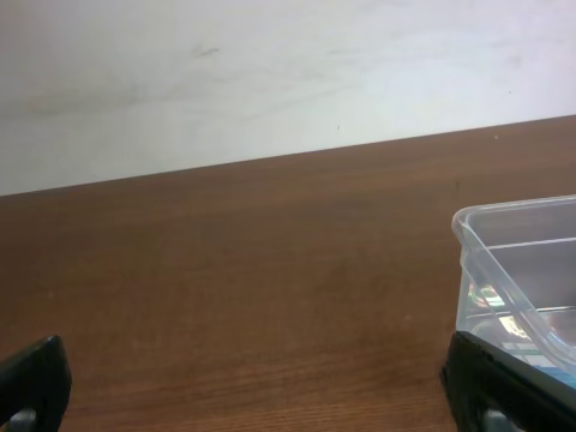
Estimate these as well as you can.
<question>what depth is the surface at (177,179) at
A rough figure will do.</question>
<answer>57 centimeters</answer>
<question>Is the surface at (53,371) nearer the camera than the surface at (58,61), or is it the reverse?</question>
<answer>the surface at (53,371)</answer>
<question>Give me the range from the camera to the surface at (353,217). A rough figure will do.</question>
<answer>45 centimeters</answer>
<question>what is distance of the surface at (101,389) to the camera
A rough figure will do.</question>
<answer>28 centimeters</answer>
